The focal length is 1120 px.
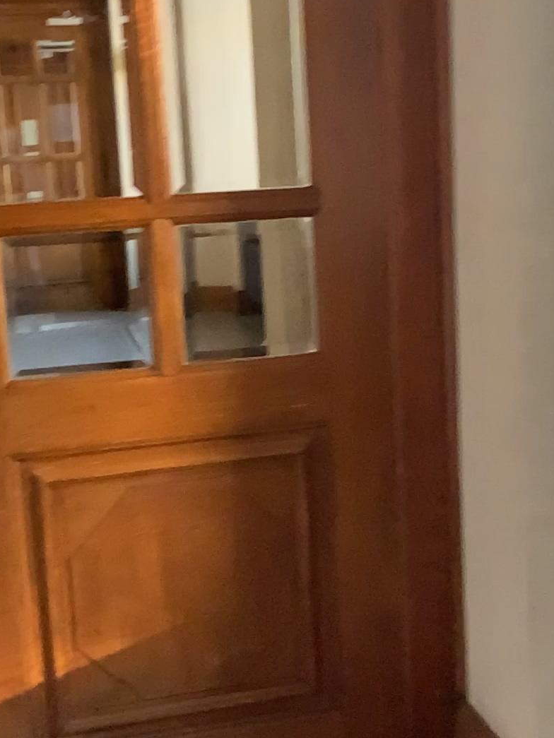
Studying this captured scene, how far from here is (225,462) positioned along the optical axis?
253 centimetres

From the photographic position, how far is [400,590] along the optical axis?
2.68 metres

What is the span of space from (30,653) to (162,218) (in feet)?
3.28

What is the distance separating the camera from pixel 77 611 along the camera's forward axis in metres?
2.53

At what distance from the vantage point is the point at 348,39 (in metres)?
2.38

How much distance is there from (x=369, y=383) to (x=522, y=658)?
2.19ft

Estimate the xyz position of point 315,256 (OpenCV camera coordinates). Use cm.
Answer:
(9, -25, 247)

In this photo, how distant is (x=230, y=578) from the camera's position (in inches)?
102

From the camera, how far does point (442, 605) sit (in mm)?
2695

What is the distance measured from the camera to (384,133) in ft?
7.99

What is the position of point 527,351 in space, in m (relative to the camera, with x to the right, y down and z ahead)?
(0.49, -0.04, 2.21)

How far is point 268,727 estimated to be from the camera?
268 cm

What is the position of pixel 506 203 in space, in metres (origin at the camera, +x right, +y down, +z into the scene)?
(0.46, -0.33, 2.21)

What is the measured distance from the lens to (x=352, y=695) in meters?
2.72
